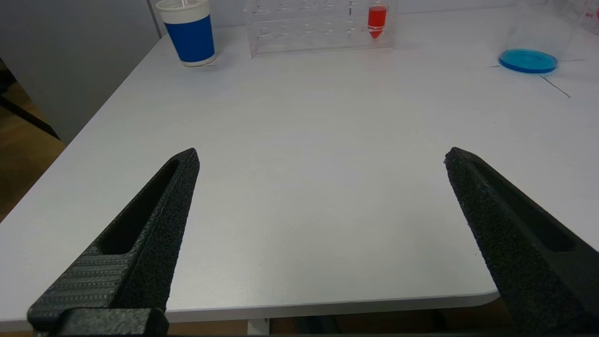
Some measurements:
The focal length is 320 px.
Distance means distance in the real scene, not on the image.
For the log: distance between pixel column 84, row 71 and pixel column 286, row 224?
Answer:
81.6 cm
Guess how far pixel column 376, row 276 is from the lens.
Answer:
22.4 cm
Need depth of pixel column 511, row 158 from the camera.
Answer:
30.5 cm
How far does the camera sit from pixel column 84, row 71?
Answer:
79.7 cm
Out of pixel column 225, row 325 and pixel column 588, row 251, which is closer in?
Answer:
Pixel column 588, row 251
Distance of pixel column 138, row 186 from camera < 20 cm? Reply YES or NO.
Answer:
NO
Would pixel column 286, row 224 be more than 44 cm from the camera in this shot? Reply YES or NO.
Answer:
NO
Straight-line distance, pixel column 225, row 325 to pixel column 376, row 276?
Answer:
11.7 cm
